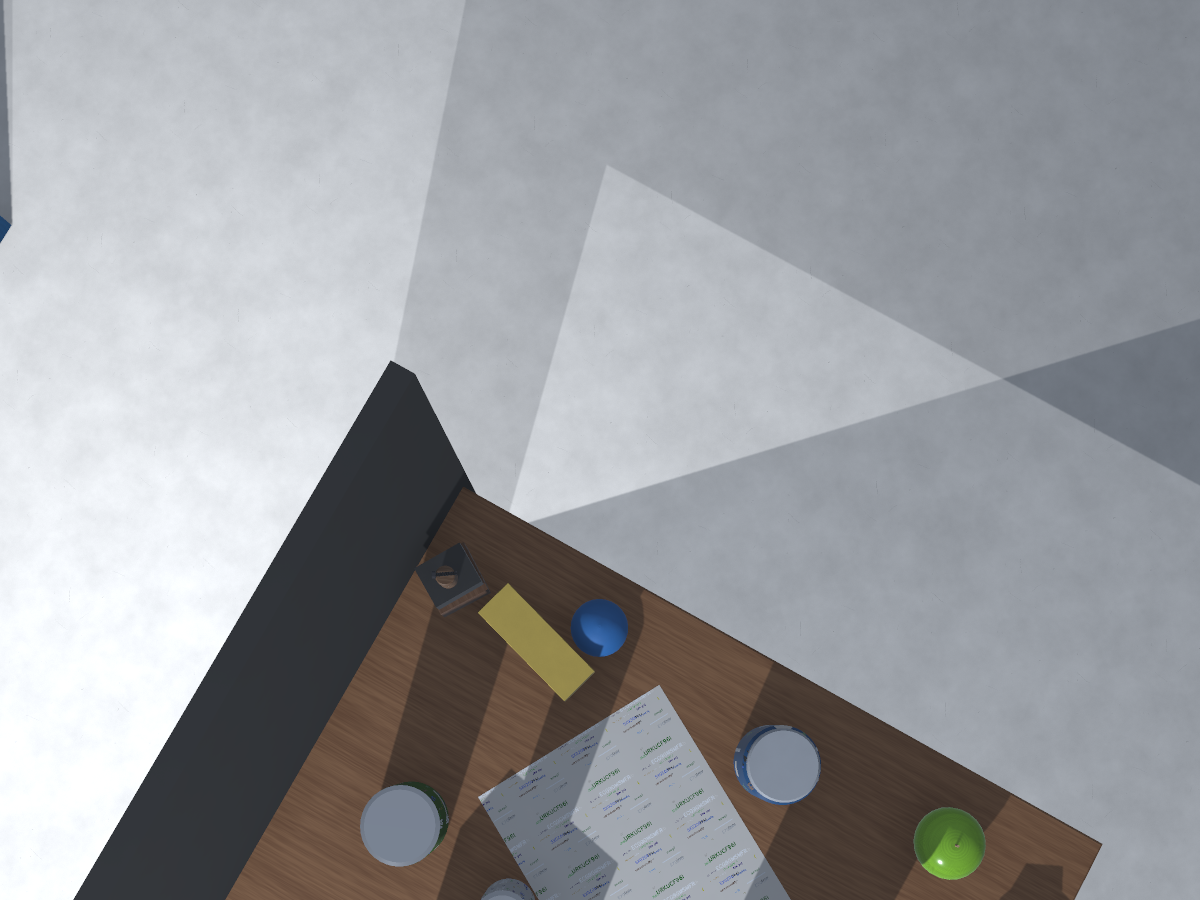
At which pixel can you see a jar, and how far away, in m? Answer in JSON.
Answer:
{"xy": [777, 764], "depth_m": 1.652}

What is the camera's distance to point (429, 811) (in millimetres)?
1667

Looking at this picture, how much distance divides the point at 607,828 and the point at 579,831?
2.8 centimetres

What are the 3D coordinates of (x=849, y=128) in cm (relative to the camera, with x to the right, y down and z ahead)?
(35.4, -45.6, 256.0)

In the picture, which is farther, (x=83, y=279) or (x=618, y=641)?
(x=83, y=279)

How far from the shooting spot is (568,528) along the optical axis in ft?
8.115

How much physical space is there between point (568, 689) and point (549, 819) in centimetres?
14.1

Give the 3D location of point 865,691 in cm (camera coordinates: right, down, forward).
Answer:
(35.9, 32.7, 244.2)

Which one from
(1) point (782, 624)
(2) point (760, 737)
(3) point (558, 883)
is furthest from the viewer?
(1) point (782, 624)

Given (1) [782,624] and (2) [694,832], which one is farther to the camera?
(1) [782,624]

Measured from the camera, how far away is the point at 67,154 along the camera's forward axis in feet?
8.366

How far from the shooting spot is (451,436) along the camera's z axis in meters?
2.492

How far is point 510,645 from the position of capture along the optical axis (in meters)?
1.738

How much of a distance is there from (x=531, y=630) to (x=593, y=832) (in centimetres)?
21.3

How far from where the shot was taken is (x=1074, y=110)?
2.565 metres

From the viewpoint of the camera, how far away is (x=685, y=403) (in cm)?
250.0

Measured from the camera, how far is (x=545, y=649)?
173.8 centimetres

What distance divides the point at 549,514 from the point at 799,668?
39.9 centimetres

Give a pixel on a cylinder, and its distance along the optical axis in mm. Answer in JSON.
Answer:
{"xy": [446, 580], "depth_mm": 1681}
